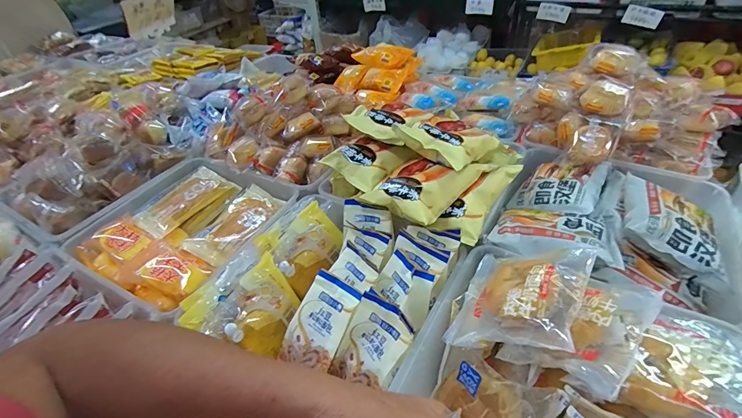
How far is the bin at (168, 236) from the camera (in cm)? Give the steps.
Opposite edges: (65, 249), (297, 192)
Physical span ≈ 36.7 cm
Apparent span = √((297 − 65)² + (249 − 192)²) = 239 px
Focal length ≈ 360 px
Distance = focal length × physical span / apparent span = 360 × 36.7 / 239 = 55.3 cm
